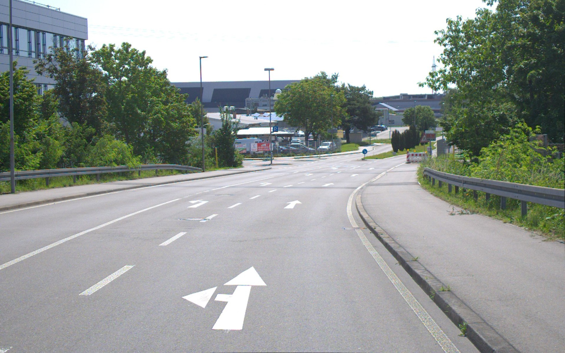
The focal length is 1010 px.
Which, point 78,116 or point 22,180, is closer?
point 22,180

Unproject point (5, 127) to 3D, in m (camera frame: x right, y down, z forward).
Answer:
(-11.17, -1.84, 40.98)

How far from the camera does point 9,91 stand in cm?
4109

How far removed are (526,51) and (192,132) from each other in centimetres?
3478

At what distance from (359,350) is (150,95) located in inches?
2229

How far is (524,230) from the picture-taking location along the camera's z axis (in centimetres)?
1688

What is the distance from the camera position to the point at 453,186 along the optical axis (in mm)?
32653

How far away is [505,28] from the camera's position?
37317 mm

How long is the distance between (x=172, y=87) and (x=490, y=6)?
3319 centimetres

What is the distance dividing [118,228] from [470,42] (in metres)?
24.6

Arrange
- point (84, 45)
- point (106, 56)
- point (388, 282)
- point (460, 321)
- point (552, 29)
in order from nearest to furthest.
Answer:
point (460, 321) → point (388, 282) → point (552, 29) → point (84, 45) → point (106, 56)

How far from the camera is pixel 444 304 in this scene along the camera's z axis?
33.4 ft

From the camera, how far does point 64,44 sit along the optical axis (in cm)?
5442

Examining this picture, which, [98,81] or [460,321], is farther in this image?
[98,81]

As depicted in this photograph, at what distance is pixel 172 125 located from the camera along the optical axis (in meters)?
67.3

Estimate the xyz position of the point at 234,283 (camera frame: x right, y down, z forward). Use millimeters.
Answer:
(-532, 1280, 11725)

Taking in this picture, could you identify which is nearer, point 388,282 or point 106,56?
point 388,282

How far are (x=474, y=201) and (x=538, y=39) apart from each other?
9891mm

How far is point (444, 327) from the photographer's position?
8.82 meters

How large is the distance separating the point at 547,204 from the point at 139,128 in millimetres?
48362

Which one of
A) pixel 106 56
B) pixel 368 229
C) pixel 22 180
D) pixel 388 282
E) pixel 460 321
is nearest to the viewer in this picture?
pixel 460 321

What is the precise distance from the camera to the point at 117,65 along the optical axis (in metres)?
61.4

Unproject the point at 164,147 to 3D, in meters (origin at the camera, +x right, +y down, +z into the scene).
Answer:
(-7.69, -1.68, 67.12)
